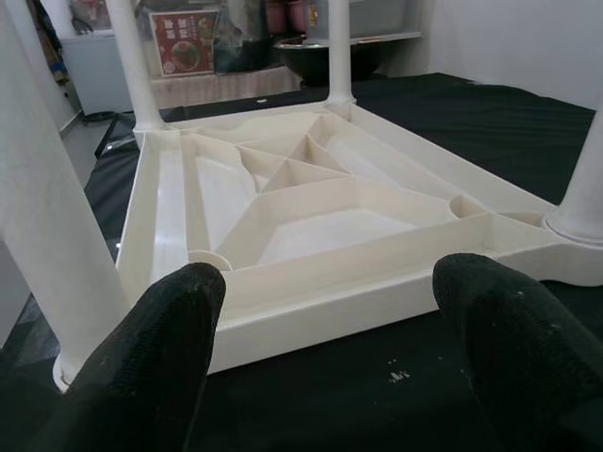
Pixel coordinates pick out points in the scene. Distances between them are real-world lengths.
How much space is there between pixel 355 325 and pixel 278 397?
0.197 ft

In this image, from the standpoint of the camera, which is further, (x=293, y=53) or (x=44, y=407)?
(x=293, y=53)

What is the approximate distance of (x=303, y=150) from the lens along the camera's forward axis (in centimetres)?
48.6

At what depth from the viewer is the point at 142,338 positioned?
0.067 m

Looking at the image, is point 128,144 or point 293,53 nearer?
point 128,144

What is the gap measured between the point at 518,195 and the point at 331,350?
212 mm

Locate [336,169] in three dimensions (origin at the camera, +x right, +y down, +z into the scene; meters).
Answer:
(0.035, -0.065, 0.433)

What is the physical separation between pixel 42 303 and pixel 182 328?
11.7 centimetres

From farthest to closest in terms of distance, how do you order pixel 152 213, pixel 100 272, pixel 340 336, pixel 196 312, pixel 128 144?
pixel 128 144 > pixel 152 213 > pixel 340 336 > pixel 100 272 > pixel 196 312

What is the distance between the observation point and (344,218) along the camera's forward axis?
1.146ft

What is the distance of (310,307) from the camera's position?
217 mm

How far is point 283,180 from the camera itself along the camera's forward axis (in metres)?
0.401

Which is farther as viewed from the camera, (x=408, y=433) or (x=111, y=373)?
(x=408, y=433)

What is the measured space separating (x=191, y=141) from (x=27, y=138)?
16.64 inches

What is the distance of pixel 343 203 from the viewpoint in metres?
0.363

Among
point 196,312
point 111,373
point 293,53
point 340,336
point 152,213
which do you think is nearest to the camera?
point 111,373

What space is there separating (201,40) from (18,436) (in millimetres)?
1214

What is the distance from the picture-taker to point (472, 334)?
8.4cm

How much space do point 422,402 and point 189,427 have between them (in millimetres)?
164

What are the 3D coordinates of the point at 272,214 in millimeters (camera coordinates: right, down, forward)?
(-29, -11, 347)

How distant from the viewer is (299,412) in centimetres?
20.5

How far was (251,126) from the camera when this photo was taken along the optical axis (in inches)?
22.76

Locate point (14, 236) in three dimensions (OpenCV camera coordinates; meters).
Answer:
(-0.104, 0.004, 0.137)
